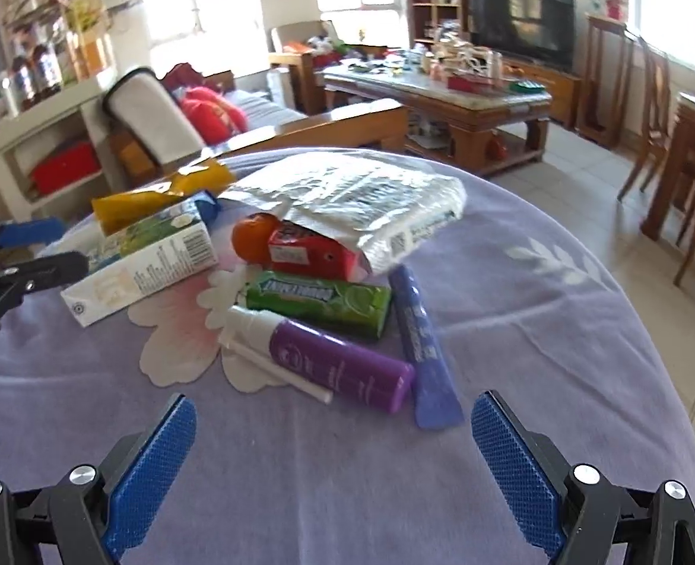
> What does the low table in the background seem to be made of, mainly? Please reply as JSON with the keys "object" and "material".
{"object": "low table in the background", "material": "wood"}
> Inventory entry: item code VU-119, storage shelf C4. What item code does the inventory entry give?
VU-119
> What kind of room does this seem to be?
A home living room
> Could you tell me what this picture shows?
A robot gripper's blue-padded fingers are in front of a cloth-covered round table holding a pile of small packaged items, with a sunlit living room behind.
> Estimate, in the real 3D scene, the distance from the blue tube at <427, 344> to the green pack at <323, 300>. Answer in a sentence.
Between the blue tube at <427, 344> and the green pack at <323, 300>, the distance is 62 millimetres.
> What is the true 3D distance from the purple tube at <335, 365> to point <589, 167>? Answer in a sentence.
As the crow flies, the purple tube at <335, 365> to point <589, 167> is 2676 millimetres.
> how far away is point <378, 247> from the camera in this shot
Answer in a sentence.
Looking through the camera, point <378, 247> is about 196 millimetres away.
